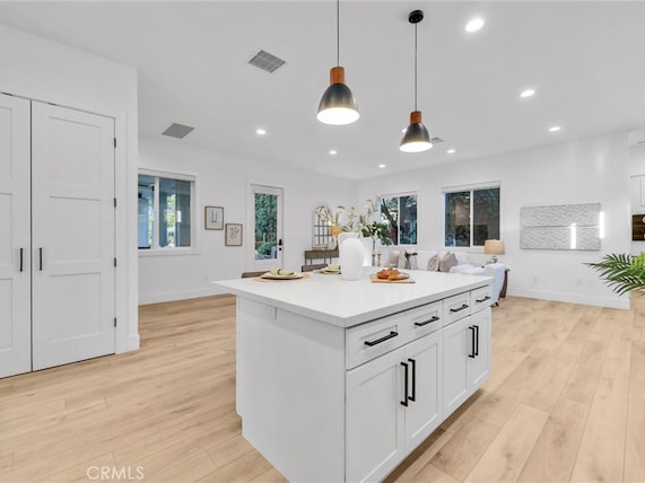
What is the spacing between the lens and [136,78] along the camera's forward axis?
307cm

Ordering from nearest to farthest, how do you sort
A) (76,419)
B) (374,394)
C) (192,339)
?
(374,394) < (76,419) < (192,339)

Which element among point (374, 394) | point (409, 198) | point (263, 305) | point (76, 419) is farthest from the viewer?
point (409, 198)

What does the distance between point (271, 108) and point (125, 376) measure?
3345mm

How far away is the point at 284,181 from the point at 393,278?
556cm

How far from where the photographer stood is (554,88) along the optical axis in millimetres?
3344

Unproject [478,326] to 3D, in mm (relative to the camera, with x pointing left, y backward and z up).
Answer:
(-1049, -2000, -573)

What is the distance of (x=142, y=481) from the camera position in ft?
4.78

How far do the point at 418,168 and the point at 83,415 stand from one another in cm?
730

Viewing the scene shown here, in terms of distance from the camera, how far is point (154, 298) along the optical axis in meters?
5.25

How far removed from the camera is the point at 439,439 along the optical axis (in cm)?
172

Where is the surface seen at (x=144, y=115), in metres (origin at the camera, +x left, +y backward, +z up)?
(2.50, -4.26, 1.77)

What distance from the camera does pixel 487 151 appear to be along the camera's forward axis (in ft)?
19.3

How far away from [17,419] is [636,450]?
3673 millimetres

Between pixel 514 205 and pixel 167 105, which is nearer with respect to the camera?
pixel 167 105

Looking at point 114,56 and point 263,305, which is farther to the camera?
point 114,56

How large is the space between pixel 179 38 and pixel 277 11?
96 cm

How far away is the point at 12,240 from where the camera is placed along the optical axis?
251 centimetres

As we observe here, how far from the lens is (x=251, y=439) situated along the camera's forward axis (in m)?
1.68

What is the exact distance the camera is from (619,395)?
7.17 ft

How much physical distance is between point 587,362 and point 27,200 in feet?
16.9

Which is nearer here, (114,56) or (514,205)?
(114,56)

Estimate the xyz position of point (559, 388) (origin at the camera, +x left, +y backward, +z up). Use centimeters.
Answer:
(-183, -229, -114)
